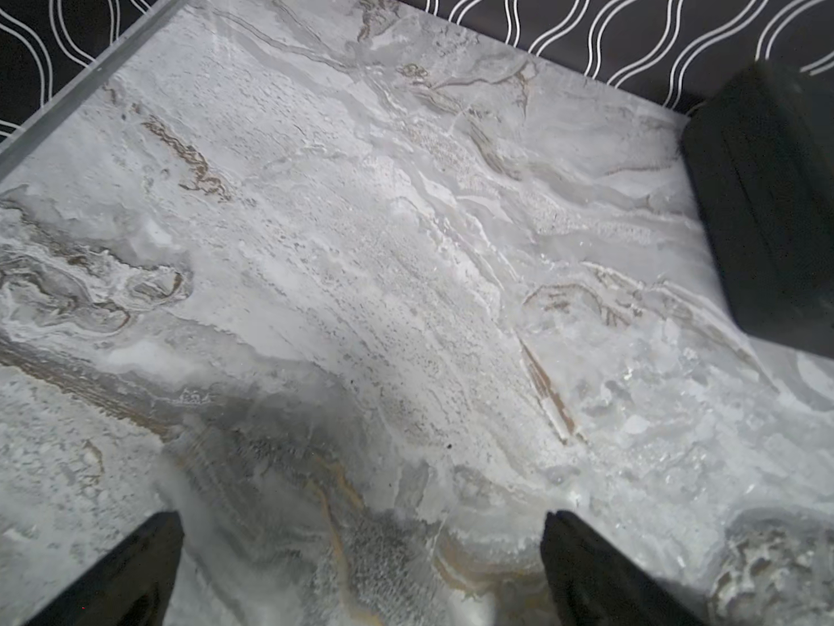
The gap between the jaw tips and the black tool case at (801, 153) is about 32.3 cm.
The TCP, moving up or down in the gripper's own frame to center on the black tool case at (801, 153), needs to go 6.9 cm up.
